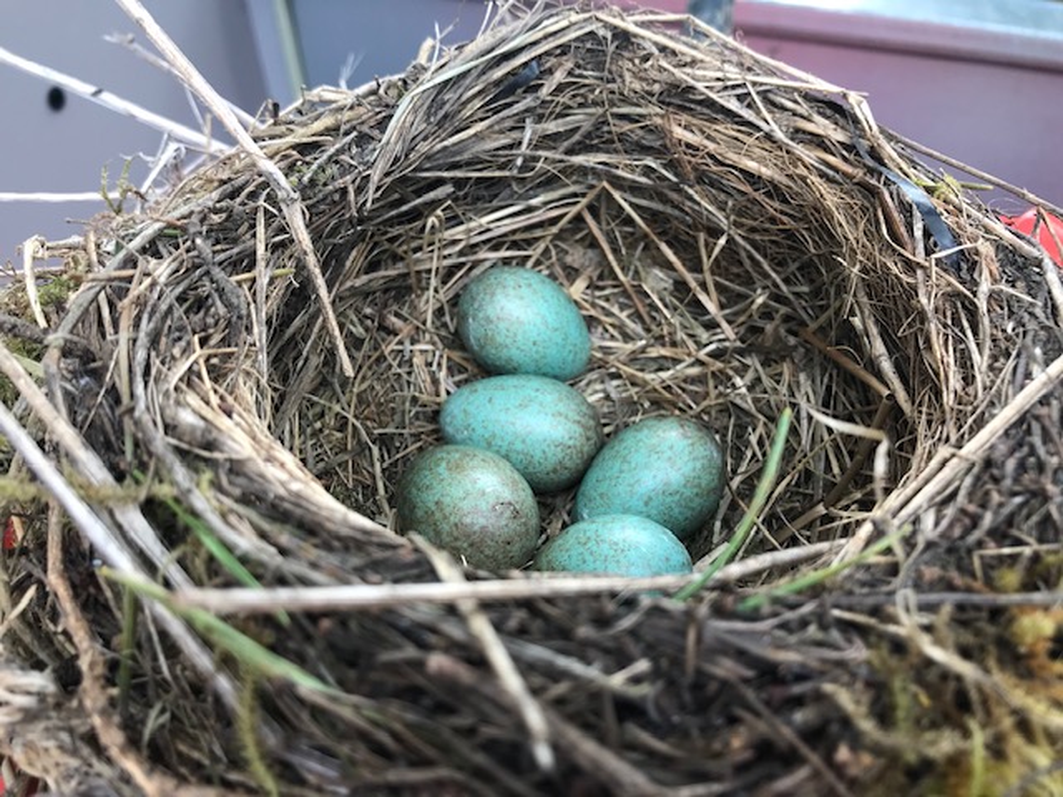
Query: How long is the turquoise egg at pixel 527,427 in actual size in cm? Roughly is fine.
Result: 3 centimetres
